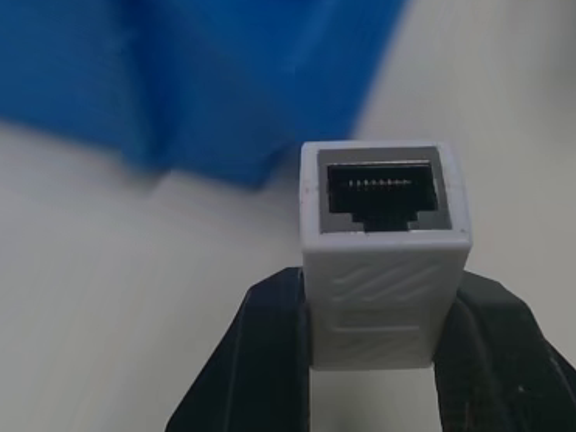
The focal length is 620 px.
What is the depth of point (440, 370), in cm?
9.1
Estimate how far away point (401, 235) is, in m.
0.077
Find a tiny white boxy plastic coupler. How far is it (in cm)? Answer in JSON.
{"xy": [382, 252], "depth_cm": 7.7}
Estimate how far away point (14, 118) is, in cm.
19.2
